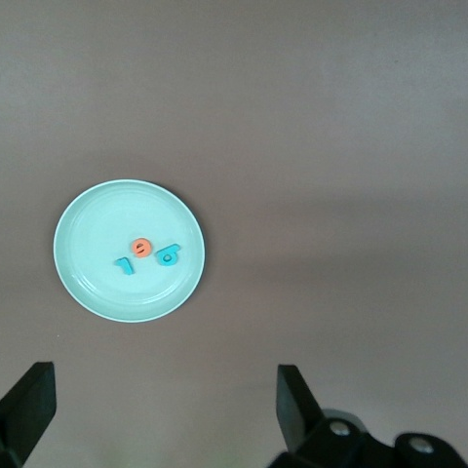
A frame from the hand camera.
fingertip distance (the blue plate at [130, 248]) (cm) ... 36.5
